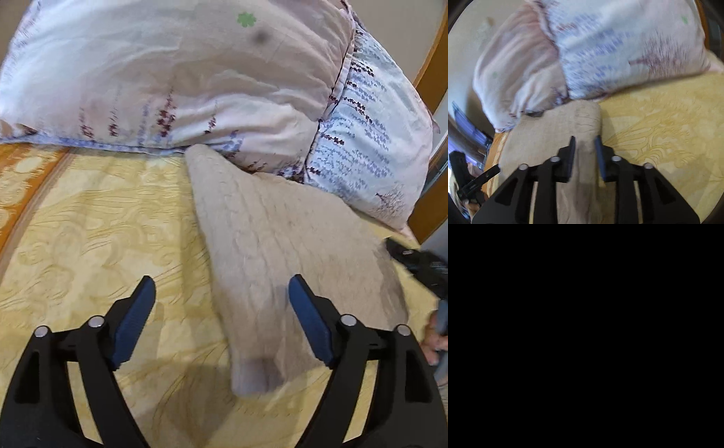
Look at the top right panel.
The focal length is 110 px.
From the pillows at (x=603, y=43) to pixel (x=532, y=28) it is 20.5 cm.
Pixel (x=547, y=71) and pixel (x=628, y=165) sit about 27.1 cm from each other.
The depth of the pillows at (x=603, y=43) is 16.4 cm.
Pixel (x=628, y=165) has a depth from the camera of 6.9 cm.
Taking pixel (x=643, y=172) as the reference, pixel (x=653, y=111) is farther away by 7.7 cm.
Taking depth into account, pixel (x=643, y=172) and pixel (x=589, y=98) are 18.6 cm apart.
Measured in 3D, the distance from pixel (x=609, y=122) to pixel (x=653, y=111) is 7.4 cm.
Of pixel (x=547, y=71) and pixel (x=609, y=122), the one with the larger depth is pixel (x=547, y=71).
